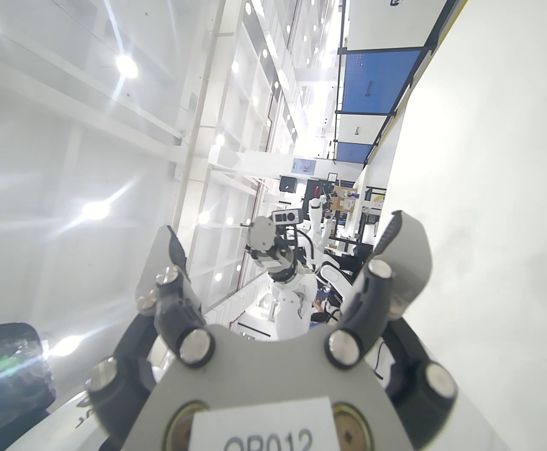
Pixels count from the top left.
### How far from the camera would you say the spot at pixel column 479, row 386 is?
About 0.17 m

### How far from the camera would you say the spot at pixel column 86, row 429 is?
About 0.24 m

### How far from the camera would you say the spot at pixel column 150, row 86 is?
About 2.87 m

